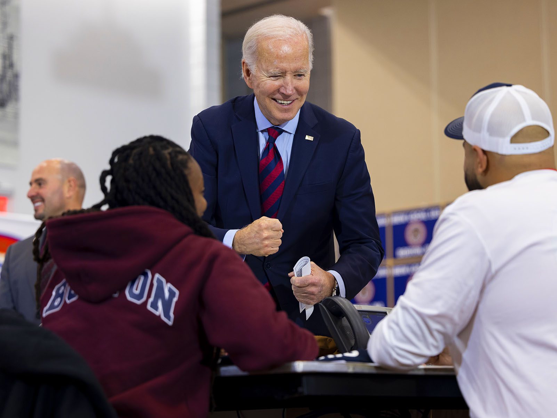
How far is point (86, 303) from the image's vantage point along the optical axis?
135cm

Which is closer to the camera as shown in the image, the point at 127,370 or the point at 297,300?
the point at 127,370

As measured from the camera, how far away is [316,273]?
1.94 metres

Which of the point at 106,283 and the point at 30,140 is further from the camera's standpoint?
the point at 30,140

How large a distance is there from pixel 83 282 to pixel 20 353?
8.4 inches

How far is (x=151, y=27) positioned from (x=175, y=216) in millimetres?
5133

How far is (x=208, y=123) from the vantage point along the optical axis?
2.32 m

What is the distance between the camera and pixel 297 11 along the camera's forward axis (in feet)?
29.0

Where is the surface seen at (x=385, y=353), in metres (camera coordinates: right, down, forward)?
(0.21, 0.29, 1.39)

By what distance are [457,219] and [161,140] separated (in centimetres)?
66

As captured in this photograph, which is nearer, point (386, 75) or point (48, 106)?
point (48, 106)

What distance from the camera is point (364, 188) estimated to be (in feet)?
7.51

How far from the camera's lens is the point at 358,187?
2.29 metres

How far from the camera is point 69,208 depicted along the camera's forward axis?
403cm

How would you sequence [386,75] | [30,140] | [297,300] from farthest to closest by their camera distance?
[386,75], [30,140], [297,300]

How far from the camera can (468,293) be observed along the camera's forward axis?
1365 mm

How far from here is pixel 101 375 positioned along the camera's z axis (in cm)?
129

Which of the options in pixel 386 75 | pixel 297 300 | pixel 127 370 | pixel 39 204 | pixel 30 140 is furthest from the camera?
pixel 386 75

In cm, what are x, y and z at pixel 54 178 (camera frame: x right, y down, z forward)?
(-133, -18, 413)

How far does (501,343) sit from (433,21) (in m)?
6.41

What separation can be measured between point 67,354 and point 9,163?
447 cm

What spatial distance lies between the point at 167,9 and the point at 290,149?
4.47m

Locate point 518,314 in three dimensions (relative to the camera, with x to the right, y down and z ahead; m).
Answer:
(0.46, 0.20, 1.34)
